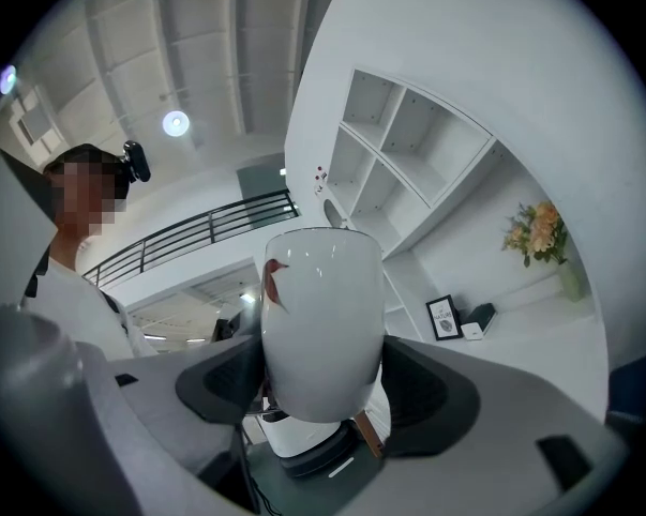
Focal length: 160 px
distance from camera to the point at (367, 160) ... 0.91 m.
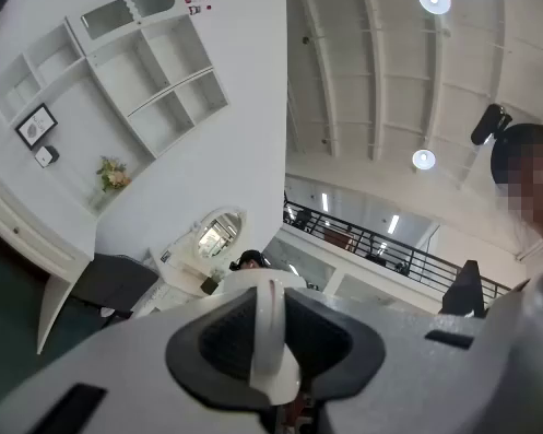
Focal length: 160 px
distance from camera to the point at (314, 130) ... 5.85 m.
